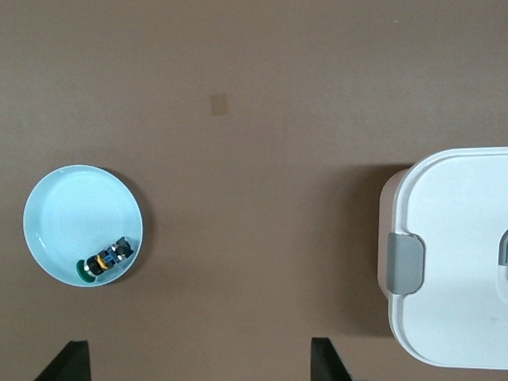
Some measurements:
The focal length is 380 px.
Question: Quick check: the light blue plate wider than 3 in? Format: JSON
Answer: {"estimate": true}

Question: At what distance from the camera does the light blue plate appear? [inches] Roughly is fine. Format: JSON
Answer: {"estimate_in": 22}

